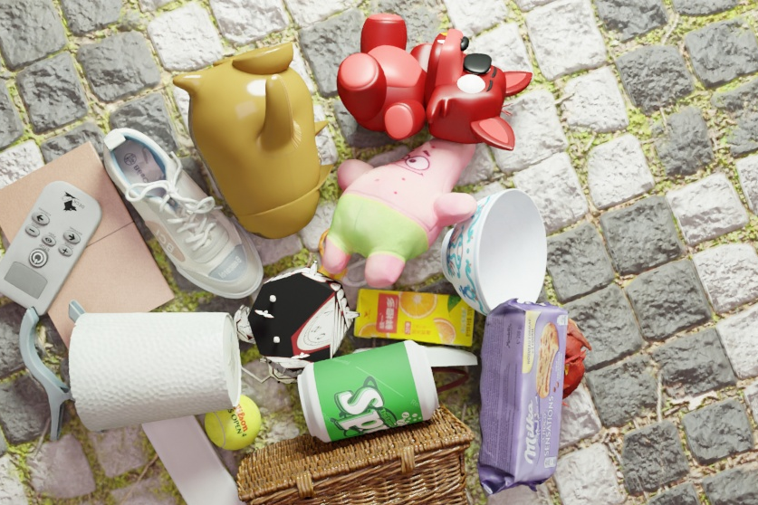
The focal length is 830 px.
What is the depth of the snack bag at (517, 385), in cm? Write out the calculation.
Opposite edges: (515, 300), (502, 490)
Real size ~ 19.9 cm
Size in pixels = sqrt((515 - 502)**2 + (490 - 300)**2) = 190 px
Distance = focal length * real size / size in pixels = 830 * 19.9 / 190 = 86.9 cm
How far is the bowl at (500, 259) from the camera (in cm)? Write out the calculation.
Opposite edges: (487, 196), (487, 314)
Real size ~ 13.2 cm
Size in pixels = 314 - 196 = 118 px
Distance = focal length * real size / size in pixels = 830 * 13.2 / 118 = 92.8 cm
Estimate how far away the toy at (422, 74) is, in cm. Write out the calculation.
Opposite edges: (336, 88), (513, 132)
Real size ~ 19.9 cm
Size in pixels = sqrt((513 - 336)**2 + (132 - 88)**2) = 182 px
Distance = focal length * real size / size in pixels = 830 * 19.9 / 182 = 90.8 cm
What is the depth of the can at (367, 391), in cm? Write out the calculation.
Opposite edges: (302, 409), (433, 378)
Real size ~ 14.7 cm
Size in pixels = sqrt((433 - 302)**2 + (409 - 378)**2) = 135 px
Distance = focal length * real size / size in pixels = 830 * 14.7 / 135 = 90.4 cm
